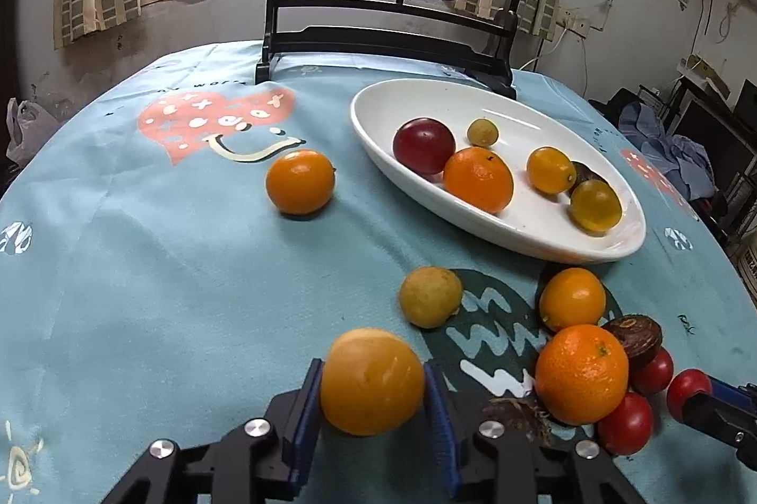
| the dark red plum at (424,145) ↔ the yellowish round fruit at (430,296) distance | 10 cm |
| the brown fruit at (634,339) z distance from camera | 12 cm |
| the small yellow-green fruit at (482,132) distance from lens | 24 cm |
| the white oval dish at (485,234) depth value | 16 cm |
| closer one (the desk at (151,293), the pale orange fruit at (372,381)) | the pale orange fruit |
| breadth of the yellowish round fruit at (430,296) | 3 cm |
